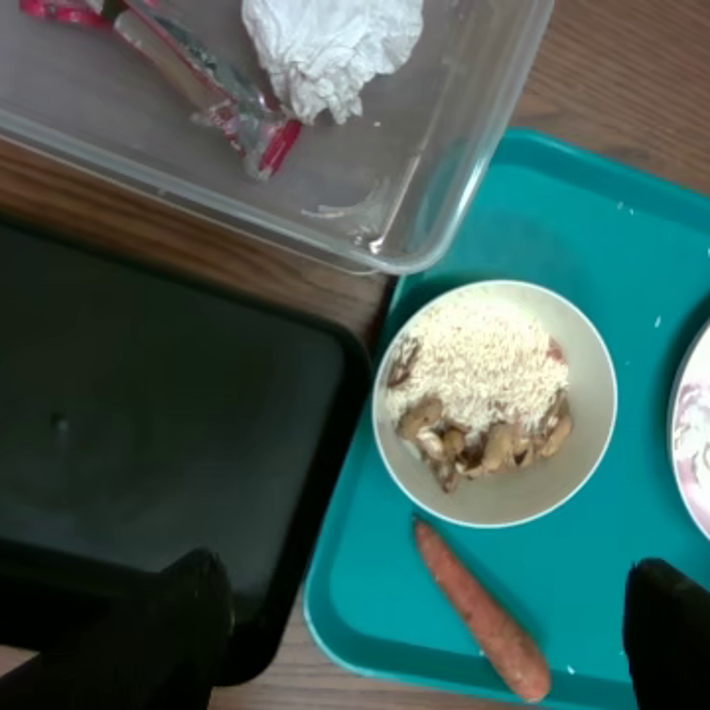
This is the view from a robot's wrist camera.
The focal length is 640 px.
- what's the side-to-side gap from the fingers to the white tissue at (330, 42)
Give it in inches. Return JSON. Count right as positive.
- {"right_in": -1.7}
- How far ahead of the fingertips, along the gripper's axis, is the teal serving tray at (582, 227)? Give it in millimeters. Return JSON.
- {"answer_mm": 272}
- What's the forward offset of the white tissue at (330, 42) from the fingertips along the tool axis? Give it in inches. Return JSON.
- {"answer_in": 9.4}
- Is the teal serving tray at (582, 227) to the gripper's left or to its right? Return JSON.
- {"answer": "right"}
